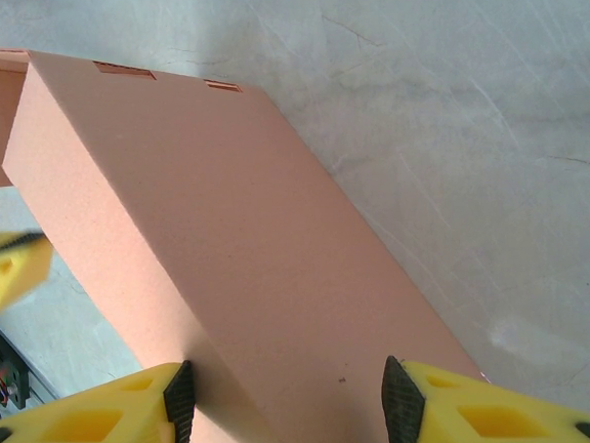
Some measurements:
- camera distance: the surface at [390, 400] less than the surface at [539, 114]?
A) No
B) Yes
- B
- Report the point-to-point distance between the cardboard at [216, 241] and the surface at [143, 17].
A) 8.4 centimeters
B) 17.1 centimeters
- B
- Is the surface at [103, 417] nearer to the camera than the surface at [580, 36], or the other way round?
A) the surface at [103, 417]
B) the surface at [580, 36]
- A
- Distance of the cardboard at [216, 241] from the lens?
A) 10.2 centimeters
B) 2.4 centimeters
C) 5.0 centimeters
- A
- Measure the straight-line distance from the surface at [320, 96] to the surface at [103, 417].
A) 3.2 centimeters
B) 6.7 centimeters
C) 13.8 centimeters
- C
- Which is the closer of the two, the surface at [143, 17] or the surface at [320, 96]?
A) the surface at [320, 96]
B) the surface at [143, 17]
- A
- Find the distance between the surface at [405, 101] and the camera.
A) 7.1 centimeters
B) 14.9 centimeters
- B
